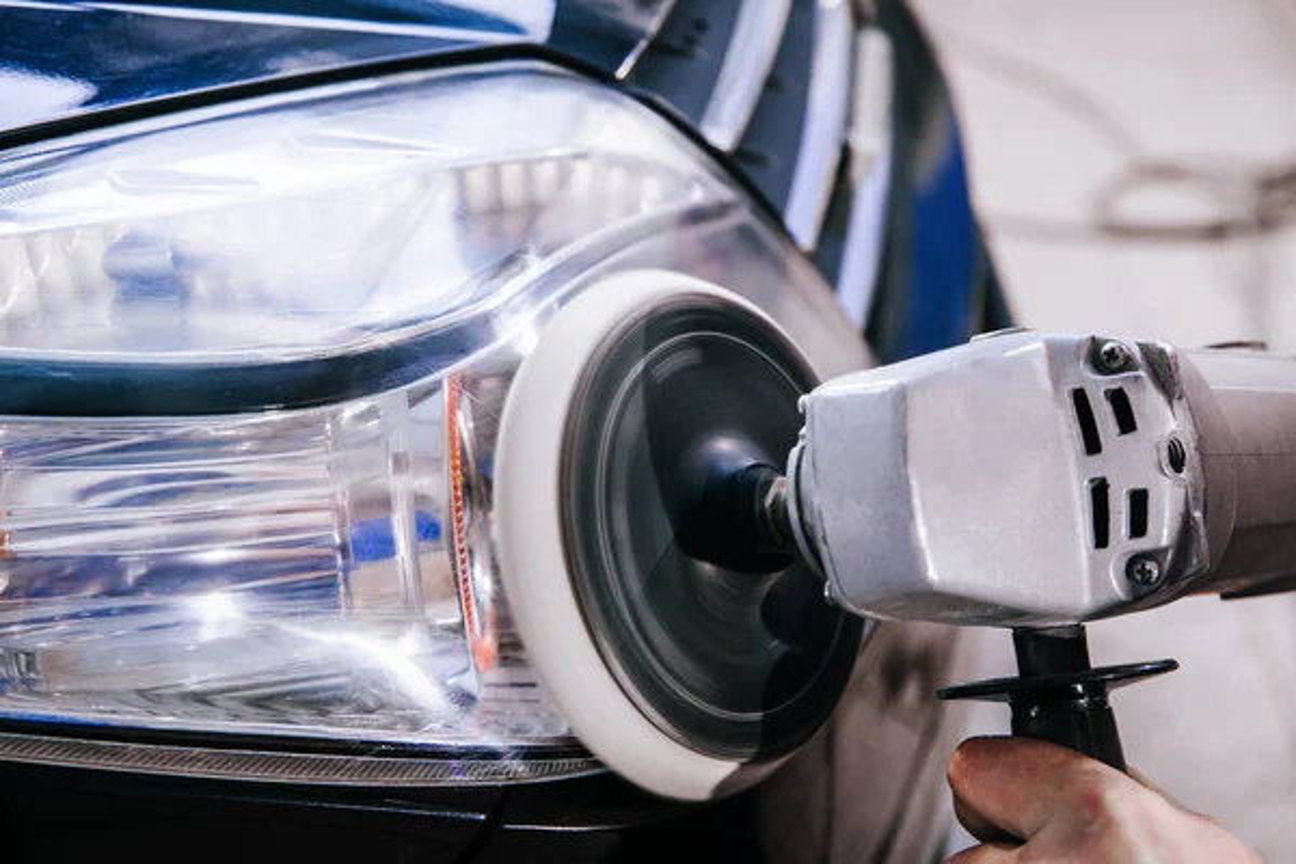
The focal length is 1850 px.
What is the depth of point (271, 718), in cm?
61.2
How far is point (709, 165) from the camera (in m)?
0.734
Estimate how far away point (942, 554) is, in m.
0.549
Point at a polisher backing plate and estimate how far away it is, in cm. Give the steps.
Position in the image: (625, 523)
Endpoints: (616, 277), (707, 795)
Span in the image = √((707 - 616)² + (795 - 277)²) = 526 px
True span ≈ 18.0 cm
Distance from the camera = focal length × true span / span in the image = 1850 × 18.0 / 526 = 63.3 cm
